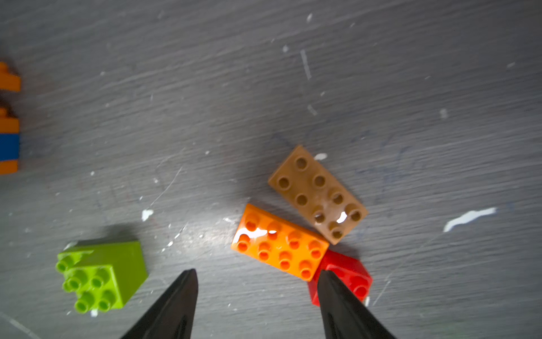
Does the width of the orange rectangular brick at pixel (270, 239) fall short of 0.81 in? No.
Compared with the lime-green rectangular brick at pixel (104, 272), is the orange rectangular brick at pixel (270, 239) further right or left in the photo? Right.
